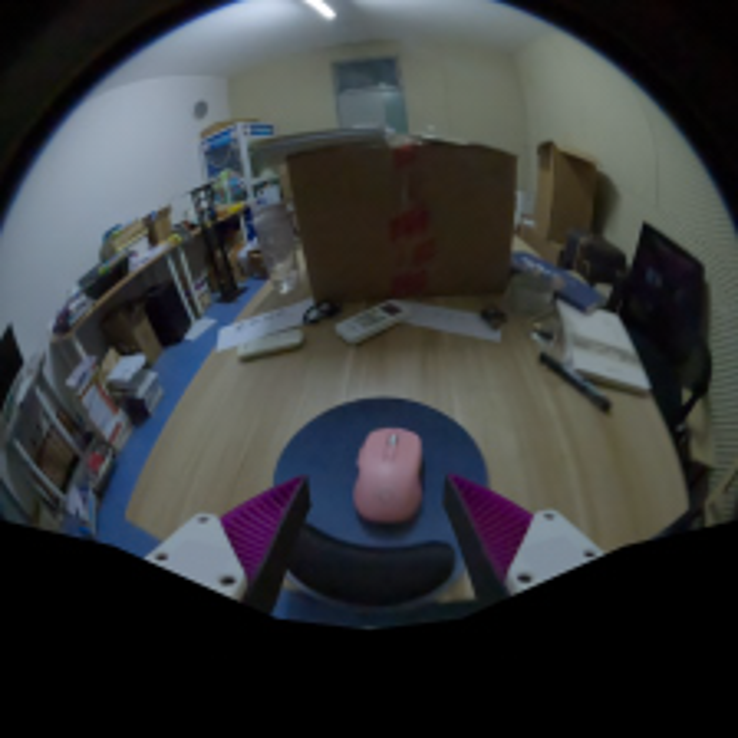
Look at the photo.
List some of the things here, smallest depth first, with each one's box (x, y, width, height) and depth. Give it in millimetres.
- pink computer mouse: [353, 428, 69, 96], 266 mm
- dark blue mouse pad: [273, 399, 215, 171], 318 mm
- black marker pen: [540, 353, 73, 59], 350 mm
- white notebook: [557, 300, 95, 95], 385 mm
- cardboard box: [287, 138, 230, 165], 461 mm
- white remote control: [336, 300, 73, 43], 477 mm
- white remote control: [237, 329, 66, 30], 481 mm
- white paper sheet: [405, 300, 96, 43], 496 mm
- clear plastic cup: [254, 204, 46, 89], 545 mm
- white paper sheet: [217, 300, 96, 53], 561 mm
- cardboard box: [534, 142, 62, 102], 1373 mm
- cardboard box: [142, 208, 29, 39], 1745 mm

